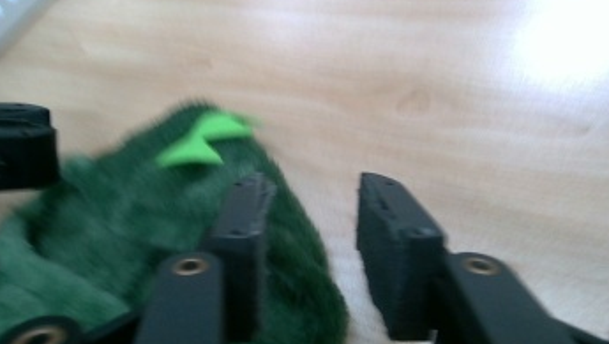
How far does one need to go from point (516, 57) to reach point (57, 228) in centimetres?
18.9

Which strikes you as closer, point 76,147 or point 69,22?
point 76,147

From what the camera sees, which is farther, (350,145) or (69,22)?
(69,22)

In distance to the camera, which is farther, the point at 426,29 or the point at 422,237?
the point at 426,29

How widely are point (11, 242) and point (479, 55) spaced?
0.619 feet

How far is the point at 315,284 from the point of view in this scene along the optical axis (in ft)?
0.304

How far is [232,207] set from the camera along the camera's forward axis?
8.1 cm

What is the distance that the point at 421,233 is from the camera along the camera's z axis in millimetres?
74

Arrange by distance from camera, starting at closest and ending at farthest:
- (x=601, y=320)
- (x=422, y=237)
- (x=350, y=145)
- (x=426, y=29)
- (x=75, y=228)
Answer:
(x=422, y=237) → (x=601, y=320) → (x=75, y=228) → (x=350, y=145) → (x=426, y=29)

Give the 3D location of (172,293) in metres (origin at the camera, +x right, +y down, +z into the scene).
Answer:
(-0.021, 0.019, 0.058)

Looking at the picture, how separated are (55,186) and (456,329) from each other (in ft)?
0.493

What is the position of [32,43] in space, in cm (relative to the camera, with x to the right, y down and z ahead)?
(-18.7, -8.9, 25.4)

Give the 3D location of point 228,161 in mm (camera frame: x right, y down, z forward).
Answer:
(-25, -3, 124)

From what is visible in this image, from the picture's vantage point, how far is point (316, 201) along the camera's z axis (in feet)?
0.472

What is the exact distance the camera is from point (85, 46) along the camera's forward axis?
0.775ft

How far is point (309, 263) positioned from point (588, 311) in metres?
0.080

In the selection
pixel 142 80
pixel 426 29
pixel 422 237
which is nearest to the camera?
pixel 422 237

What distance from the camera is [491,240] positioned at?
124mm

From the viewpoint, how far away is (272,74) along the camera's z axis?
0.185 m

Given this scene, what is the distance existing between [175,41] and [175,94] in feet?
0.143

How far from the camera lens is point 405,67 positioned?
170 mm

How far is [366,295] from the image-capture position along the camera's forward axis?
12.2cm

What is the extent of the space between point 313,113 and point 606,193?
0.105m
